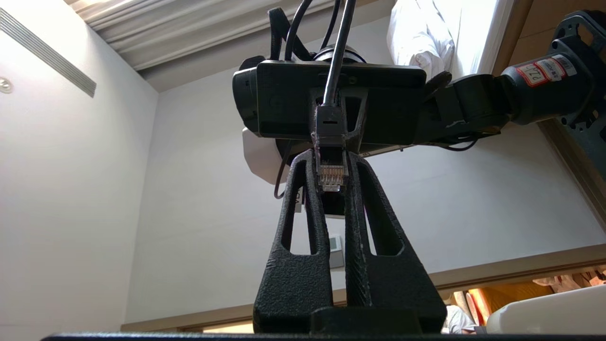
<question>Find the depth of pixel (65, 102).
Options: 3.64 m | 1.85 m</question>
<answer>1.85 m</answer>
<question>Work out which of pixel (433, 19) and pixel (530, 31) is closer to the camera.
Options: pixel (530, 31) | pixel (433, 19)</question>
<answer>pixel (530, 31)</answer>
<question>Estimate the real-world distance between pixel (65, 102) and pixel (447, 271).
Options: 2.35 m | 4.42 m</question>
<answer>2.35 m</answer>
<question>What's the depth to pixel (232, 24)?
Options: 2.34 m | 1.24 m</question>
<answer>2.34 m</answer>
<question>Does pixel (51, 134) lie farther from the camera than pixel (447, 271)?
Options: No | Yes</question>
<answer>Yes</answer>
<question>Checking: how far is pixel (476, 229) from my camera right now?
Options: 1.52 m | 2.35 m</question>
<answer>1.52 m</answer>
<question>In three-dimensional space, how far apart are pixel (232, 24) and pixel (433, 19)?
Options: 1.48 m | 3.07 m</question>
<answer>1.48 m</answer>
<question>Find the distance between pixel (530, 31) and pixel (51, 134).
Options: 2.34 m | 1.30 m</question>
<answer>2.34 m</answer>
